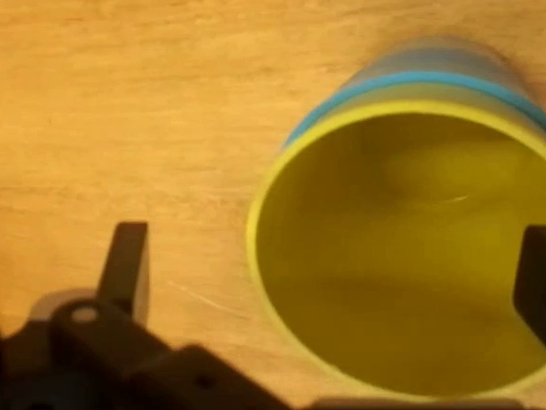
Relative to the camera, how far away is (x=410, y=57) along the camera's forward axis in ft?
0.656

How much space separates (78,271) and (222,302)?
0.250 feet

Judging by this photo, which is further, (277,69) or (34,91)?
(34,91)

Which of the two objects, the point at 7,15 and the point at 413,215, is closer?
the point at 413,215

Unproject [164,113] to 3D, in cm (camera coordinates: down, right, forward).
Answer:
(-3.8, -4.5, 28.4)

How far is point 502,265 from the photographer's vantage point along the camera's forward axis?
0.214 meters

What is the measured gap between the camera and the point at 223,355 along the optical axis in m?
0.328

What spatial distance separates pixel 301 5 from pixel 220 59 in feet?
0.128

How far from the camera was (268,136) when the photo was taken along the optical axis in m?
0.273

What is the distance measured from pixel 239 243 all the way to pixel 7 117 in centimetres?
12.4

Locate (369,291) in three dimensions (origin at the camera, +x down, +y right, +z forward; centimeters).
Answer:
(2.5, 2.8, 20.8)

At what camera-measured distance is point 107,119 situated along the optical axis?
0.964ft

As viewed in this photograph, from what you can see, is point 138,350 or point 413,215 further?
point 413,215

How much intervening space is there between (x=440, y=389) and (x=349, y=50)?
0.125 metres

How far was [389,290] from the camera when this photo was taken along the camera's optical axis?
21.0cm

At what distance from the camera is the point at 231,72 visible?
266mm

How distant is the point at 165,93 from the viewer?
10.98 inches

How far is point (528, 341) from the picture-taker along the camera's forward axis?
0.178m

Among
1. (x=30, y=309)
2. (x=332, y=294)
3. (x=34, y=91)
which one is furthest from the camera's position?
(x=30, y=309)

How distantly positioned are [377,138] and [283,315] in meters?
0.094

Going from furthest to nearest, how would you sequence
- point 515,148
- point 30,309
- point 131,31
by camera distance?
point 30,309
point 131,31
point 515,148

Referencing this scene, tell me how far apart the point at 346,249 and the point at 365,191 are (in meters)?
0.033

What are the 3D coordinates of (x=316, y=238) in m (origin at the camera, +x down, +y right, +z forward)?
(0.010, 0.013, 0.210)
